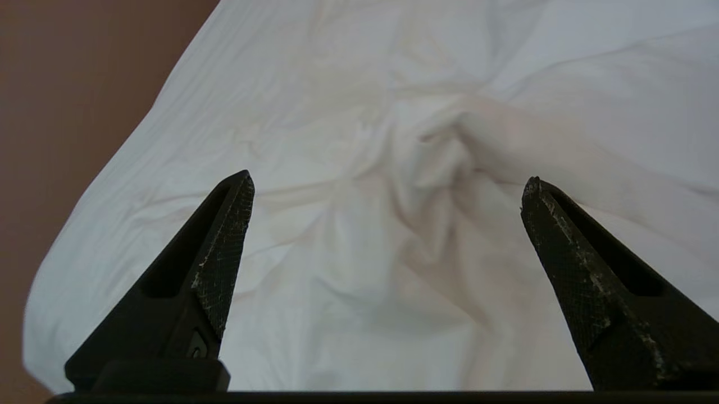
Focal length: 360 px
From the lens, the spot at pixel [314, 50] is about 74.9 centimetres away.
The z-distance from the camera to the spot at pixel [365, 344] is 39.3 centimetres.
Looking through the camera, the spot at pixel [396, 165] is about 49.3 centimetres away.
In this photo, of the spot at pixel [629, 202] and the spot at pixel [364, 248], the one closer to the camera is the spot at pixel [629, 202].
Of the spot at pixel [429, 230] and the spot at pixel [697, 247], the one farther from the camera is the spot at pixel [429, 230].
